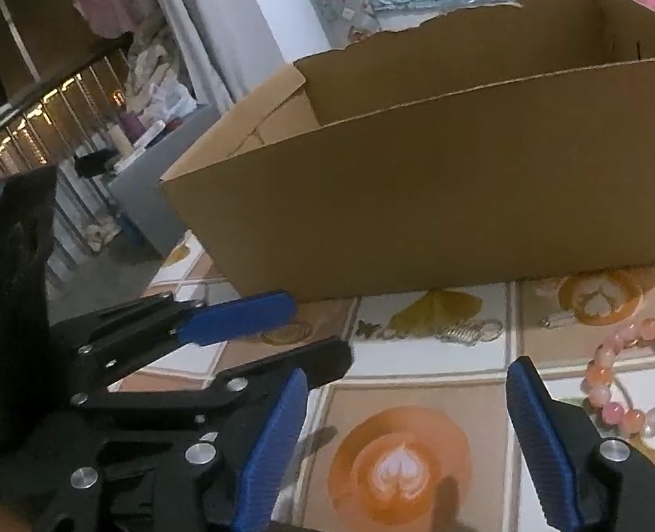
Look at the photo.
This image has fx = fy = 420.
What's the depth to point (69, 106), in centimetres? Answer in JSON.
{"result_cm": 222.7}
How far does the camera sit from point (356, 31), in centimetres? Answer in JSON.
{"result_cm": 196.3}
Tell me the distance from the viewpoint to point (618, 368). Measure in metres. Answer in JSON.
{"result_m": 0.149}
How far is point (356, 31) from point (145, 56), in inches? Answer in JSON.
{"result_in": 44.9}
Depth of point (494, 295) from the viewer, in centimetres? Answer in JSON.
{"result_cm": 21.5}
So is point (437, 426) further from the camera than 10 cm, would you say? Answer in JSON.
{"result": true}
